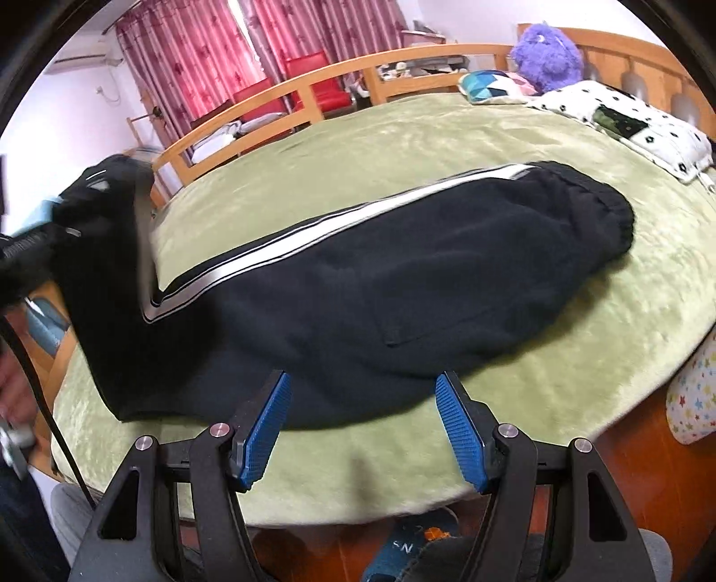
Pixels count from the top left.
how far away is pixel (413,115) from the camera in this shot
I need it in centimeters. 73.9 cm
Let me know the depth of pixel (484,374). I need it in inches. 7.2 in
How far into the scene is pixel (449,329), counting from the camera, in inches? 7.3 in
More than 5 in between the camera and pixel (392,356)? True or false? true
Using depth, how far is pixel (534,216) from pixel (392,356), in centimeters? 16.8 cm
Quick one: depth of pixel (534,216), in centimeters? 19.4 cm
